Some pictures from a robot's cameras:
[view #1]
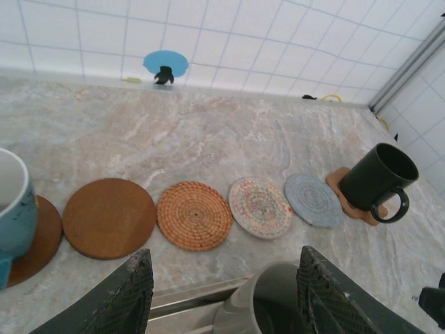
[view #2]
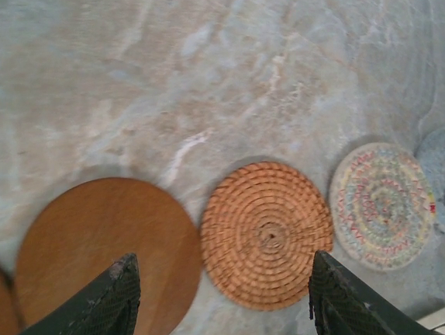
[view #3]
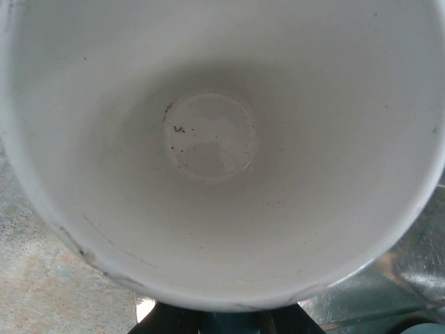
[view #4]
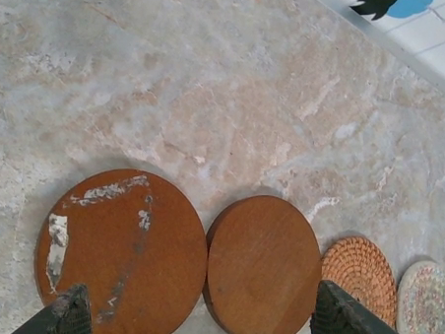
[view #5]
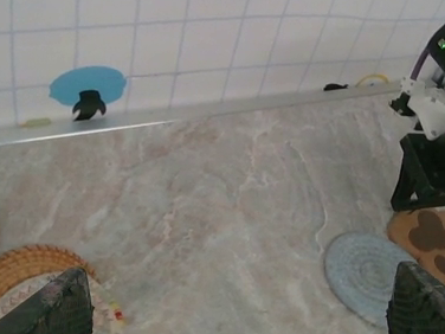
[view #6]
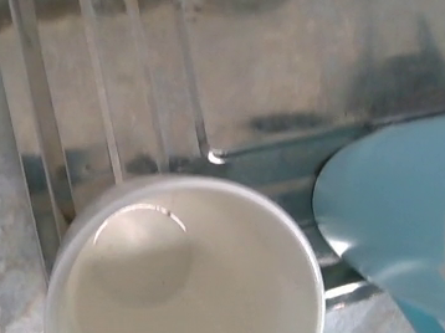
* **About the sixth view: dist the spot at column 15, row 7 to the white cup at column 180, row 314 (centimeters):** 15.5
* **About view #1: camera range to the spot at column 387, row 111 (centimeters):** 80.3
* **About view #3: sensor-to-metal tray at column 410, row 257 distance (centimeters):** 17.0
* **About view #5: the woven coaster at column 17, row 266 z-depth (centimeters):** 40.4
